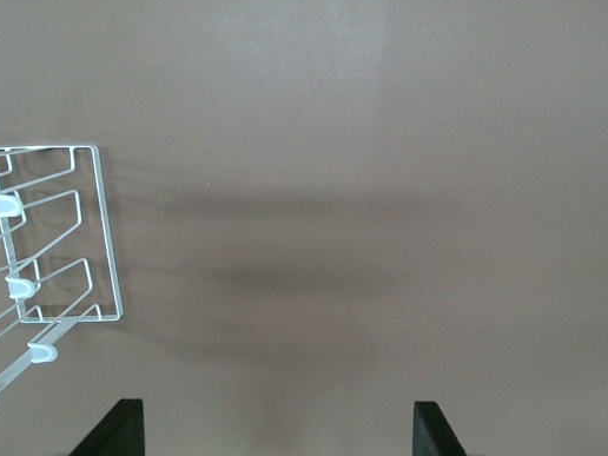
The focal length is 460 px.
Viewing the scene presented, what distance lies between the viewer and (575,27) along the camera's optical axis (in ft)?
1.675

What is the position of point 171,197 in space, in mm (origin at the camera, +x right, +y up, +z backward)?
(-164, 38, -570)

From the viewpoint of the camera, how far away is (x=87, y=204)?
57.2 cm

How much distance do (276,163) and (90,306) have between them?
0.317 metres

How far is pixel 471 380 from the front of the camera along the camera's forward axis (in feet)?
2.093

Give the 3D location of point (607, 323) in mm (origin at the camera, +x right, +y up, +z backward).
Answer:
(415, -131, -612)

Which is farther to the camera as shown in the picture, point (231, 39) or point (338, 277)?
point (338, 277)

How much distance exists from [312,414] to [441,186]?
36.9cm

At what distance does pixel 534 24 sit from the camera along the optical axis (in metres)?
0.510

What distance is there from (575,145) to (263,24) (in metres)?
0.398

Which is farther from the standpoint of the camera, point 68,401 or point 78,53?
point 68,401

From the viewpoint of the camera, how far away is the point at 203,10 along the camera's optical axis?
510 millimetres

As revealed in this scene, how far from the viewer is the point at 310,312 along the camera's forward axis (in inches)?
24.06

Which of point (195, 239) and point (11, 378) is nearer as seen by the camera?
point (11, 378)

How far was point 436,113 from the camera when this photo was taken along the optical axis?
539 millimetres

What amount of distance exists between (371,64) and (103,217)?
0.376 m

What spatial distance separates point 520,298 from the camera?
60.3 centimetres
